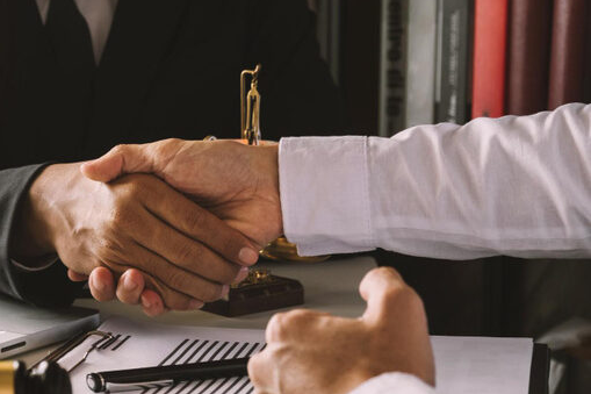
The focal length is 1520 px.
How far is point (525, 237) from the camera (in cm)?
107.8
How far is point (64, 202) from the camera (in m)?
1.123
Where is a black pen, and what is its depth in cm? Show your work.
Location: (164, 374)
Edge pixels: (87, 382), (246, 365)
Size in the image = sqrt((246 - 87)^2 + (382 - 365)^2) = 160 px
Actual size ≈ 9.6 cm
Distance from the camera = focal length * actual size / size in the image = 1520 * 9.6 / 160 = 91.2 cm
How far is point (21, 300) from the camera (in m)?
1.130
